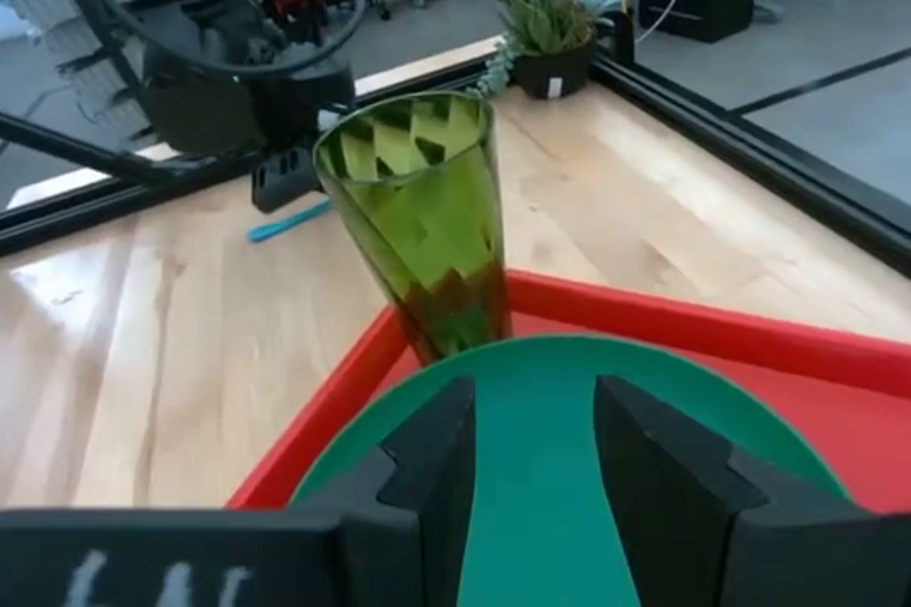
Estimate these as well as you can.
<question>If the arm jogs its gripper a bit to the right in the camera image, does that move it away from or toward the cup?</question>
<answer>Away from.</answer>
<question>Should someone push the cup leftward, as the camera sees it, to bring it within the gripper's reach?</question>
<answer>No.</answer>
